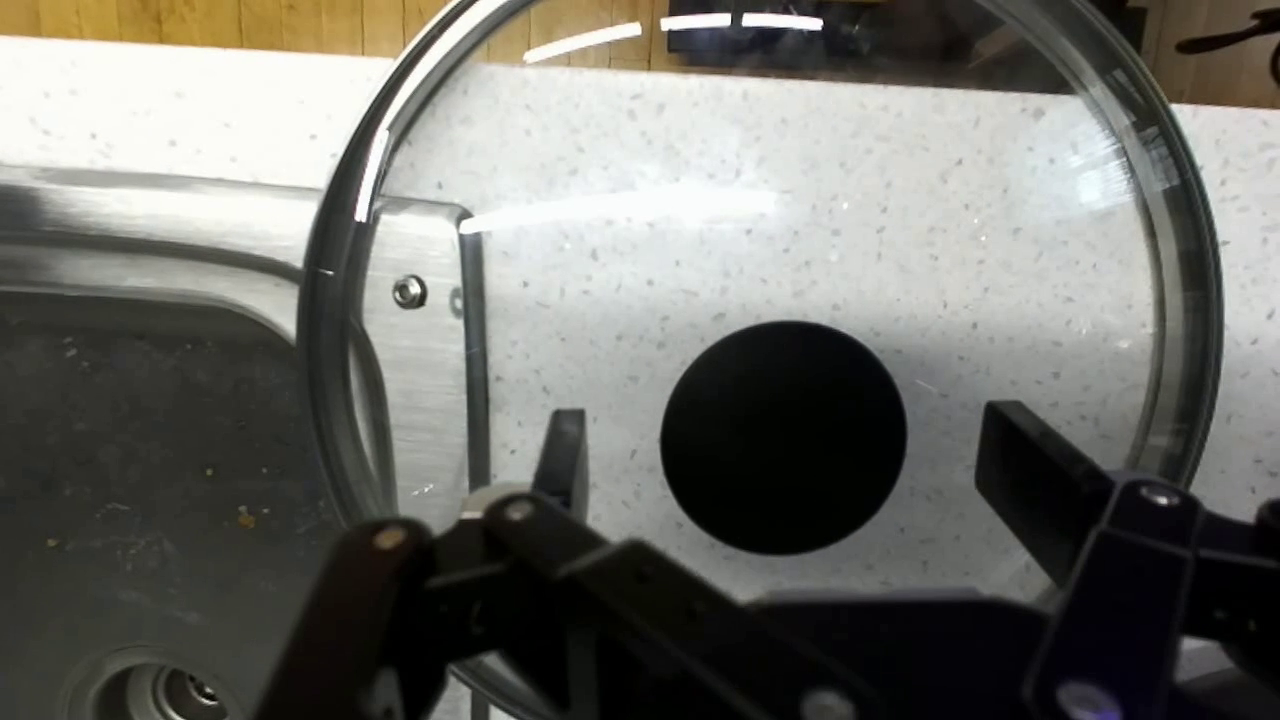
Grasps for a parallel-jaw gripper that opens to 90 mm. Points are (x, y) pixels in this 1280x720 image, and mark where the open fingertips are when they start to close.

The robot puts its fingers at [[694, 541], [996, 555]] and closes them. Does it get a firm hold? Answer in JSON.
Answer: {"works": false, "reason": "slips"}

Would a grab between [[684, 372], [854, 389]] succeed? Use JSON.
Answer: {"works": false, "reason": "too_narrow"}

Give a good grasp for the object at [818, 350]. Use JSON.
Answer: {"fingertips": [[633, 463], [908, 348]]}

